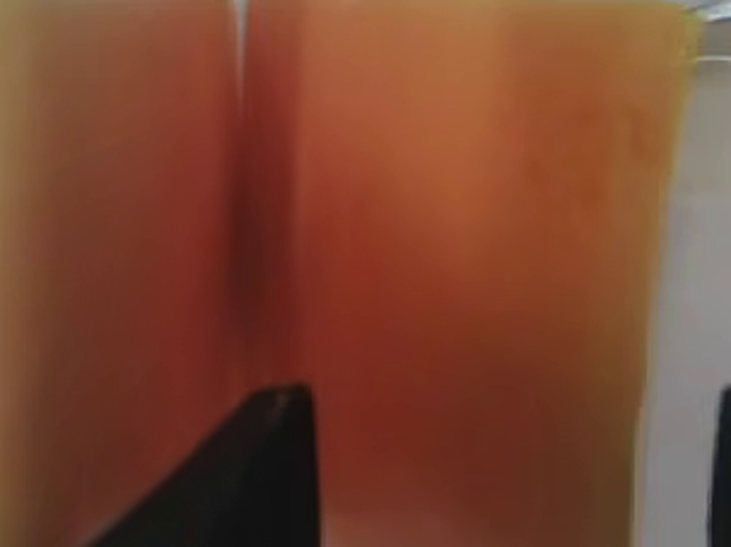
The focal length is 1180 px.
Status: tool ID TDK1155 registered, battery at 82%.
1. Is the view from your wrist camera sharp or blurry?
Mostly blurry
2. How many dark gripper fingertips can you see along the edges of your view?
Two dark fingertips are visible.
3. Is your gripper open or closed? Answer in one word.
Open
4. 20 centimetres — is the spot @ (x=469, y=357) closer than that to the camera?
yes
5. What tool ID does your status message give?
TDK1155
6. From the camera, how far is the spot at pixel (x=109, y=384)? [cm] Round it. Say it as you would aloud.
eleven centimetres
